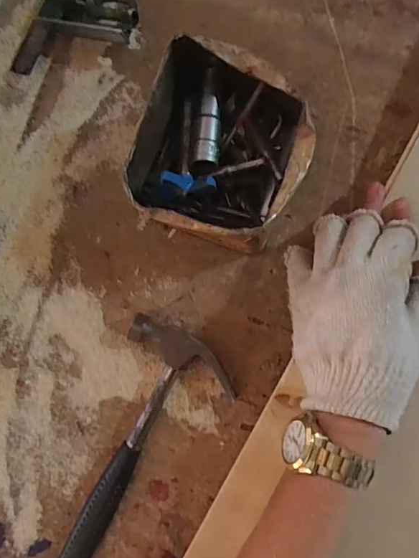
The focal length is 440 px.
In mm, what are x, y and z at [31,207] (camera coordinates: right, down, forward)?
(-154, -62, 386)

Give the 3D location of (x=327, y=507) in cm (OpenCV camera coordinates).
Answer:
(7.2, 14.0, 27.2)

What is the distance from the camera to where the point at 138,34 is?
1.280ft

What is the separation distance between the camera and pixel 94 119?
0.387 meters

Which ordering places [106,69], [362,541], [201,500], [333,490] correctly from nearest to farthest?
1. [333,490]
2. [362,541]
3. [201,500]
4. [106,69]

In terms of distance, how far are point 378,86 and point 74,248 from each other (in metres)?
0.288

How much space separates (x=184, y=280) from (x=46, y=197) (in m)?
0.140

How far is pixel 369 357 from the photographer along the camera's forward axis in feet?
0.894

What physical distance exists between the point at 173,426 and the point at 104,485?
68 millimetres

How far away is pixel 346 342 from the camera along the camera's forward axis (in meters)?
0.279

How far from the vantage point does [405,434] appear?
1.029 feet

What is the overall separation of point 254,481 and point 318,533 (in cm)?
6.6

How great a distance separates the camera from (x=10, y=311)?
0.381 m

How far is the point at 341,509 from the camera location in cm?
27.3

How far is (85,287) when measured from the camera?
377 mm

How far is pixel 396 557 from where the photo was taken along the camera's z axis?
0.996 ft

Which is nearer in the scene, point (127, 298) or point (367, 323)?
point (367, 323)

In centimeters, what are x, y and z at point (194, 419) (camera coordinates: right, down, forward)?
(-1.2, 11.3, 35.8)

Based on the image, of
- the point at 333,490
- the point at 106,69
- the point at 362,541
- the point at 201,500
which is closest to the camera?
the point at 333,490

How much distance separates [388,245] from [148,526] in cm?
28.1

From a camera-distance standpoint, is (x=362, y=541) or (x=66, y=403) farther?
(x=66, y=403)

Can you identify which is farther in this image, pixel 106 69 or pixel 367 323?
pixel 106 69

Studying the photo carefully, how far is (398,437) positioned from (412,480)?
0.030m
